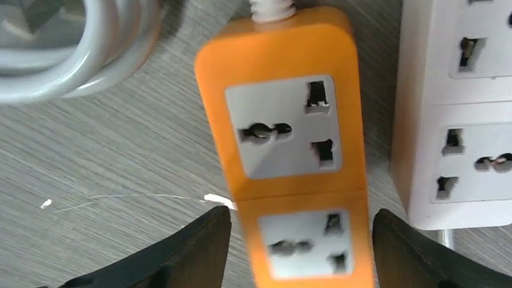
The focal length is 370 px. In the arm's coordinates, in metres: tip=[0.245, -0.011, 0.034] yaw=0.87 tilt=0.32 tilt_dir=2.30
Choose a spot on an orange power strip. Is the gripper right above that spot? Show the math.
Orange power strip: at (277, 69)
Going straight down, the gripper lands at: (298, 213)
Gap right in the picture: about -0.006 m
Gap up in the picture: about 0.064 m
Picture right, in the arm's axes = (cos(yaw), sin(yaw)) = (cos(0.87), sin(0.87)) = (0.645, 0.764)
Picture up, in the arm's axes = (-sin(yaw), cos(yaw)) = (-0.764, 0.645)
Move = gap right * picture right + gap up * picture up = -0.006 * (0.645, 0.764) + 0.064 * (-0.764, 0.645) = (-0.053, 0.037) m
Target = tip + move = (0.245, -0.011) + (-0.053, 0.037) = (0.192, 0.026) m
Distance to move = sqrt((-0.053)^2 + 0.037^2) = 0.065 m
Lined up (within 0.02 m)? 0.065 >= 0.02, so no
